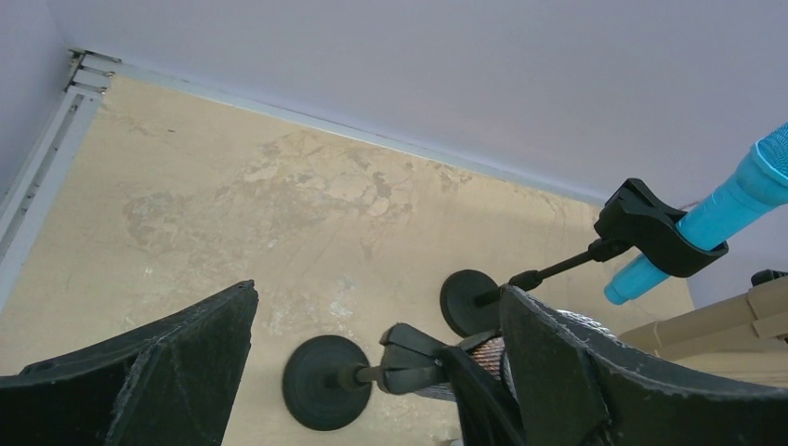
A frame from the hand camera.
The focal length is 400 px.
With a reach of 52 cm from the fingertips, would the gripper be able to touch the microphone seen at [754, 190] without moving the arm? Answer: yes
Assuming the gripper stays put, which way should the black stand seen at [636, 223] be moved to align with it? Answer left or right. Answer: left
